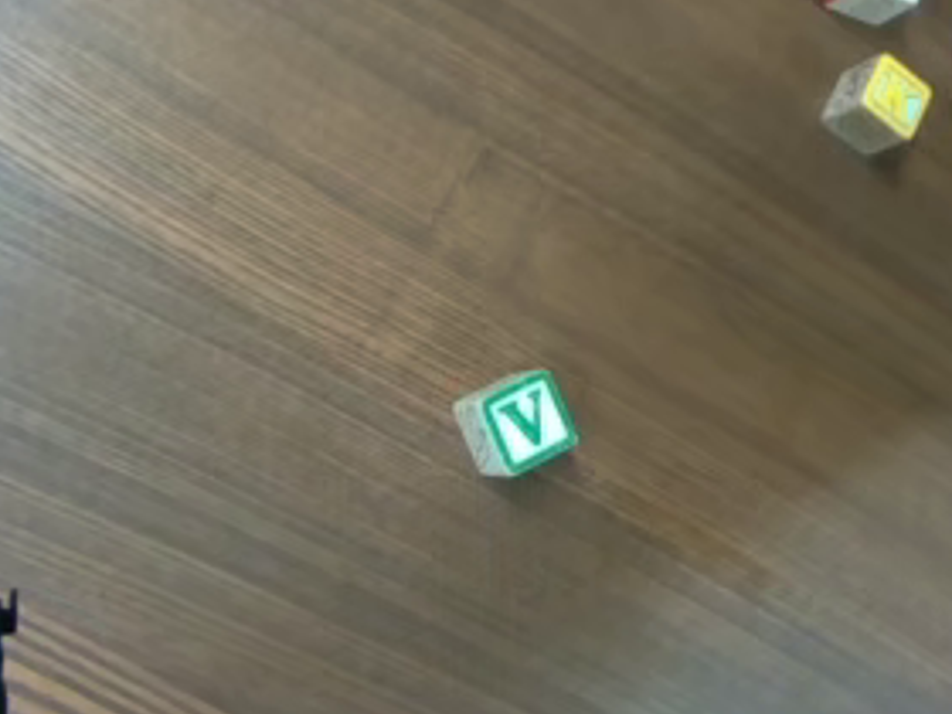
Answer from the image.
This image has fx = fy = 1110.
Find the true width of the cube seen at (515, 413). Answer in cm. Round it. 4 centimetres.
